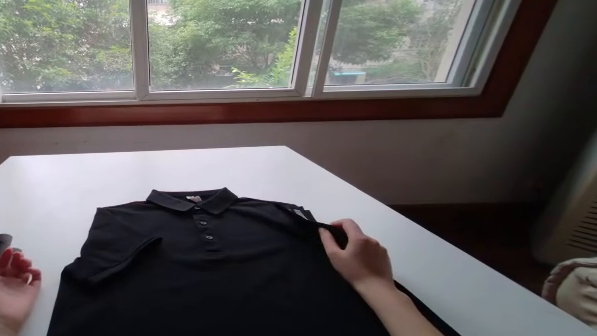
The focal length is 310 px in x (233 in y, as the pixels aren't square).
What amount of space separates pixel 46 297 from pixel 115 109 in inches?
44.40

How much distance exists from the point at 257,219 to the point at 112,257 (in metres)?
0.283

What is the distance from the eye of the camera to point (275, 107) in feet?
5.172

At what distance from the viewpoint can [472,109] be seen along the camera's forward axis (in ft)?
6.846

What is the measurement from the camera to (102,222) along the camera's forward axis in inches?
20.37

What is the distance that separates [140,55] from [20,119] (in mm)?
698

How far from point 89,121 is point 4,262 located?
3.740 ft

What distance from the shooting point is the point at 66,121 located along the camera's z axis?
117.2 cm

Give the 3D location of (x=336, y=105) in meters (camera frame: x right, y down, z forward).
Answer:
(0.172, -0.400, 1.731)

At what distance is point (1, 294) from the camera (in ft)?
0.977

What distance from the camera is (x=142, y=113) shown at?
1.303 m

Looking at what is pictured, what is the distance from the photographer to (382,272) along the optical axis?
1.675 feet

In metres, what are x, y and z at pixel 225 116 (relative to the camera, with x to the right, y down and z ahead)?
(-0.317, -0.325, 1.533)

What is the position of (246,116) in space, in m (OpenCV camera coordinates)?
(-0.224, -0.328, 1.588)

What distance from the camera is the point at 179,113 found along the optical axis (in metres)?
1.385

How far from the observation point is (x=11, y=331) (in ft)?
0.904
